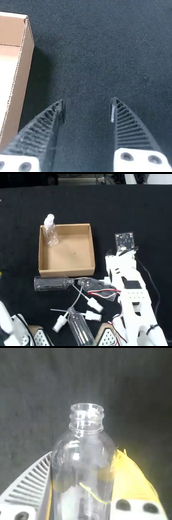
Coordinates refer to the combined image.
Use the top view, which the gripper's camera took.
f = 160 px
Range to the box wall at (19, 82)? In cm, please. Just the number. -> 15.0
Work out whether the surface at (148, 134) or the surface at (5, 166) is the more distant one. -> surface at (148, 134)
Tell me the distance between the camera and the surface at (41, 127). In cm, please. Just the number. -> 9.9
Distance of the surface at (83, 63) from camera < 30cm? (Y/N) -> Y
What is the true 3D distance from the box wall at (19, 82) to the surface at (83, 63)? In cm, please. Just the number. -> 9.3
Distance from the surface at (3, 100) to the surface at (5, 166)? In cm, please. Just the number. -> 12.9
